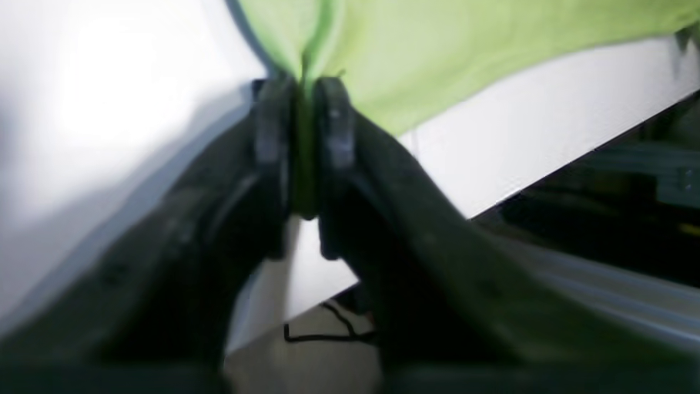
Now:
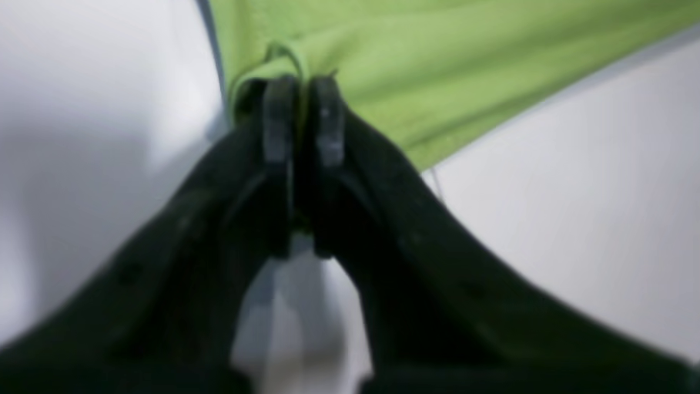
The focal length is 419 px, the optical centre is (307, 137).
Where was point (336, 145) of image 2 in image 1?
on the gripper
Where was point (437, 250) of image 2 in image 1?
on the gripper
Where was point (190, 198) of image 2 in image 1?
on the gripper
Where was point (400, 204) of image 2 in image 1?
on the gripper
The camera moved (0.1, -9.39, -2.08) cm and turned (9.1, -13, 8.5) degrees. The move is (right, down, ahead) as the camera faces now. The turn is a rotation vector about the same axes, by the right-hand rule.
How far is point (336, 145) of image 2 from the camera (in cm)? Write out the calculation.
In image 1: it moves with the camera, so can't triangulate
Estimated depth ~ 8.6 cm
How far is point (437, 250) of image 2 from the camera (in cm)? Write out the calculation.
In image 1: it moves with the camera, so can't triangulate
Estimated depth ~ 6.3 cm
